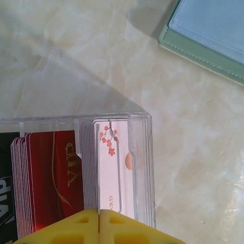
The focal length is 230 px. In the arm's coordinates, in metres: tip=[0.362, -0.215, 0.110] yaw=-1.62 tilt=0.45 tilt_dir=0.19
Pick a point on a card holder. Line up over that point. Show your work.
Card holder: at (239, 34)
Going straight down, the gripper lands at: (112, 178)
Offset right in the image ~ 0.093 m
Offset up in the image ~ 0.110 m
Image right, in the arm's axes = (cos(yaw), sin(yaw)) = (cos(-1.62), sin(-1.62)) = (-0.049, -0.999)
Image up, in the arm's axes = (-sin(yaw), cos(yaw)) = (0.999, -0.049)
Move = offset right * image right + offset up * image up = 0.093 * (-0.049, -0.999) + 0.110 * (0.999, -0.049) = (0.105, -0.098) m
New position = tip + move = (0.362, -0.215) + (0.105, -0.098) = (0.467, -0.313) m
Distance to move = sqrt(0.105**2 + (-0.098)**2) = 0.144 m
Lined up to begin with (within 0.02 m)? 0.144 >= 0.02, so no
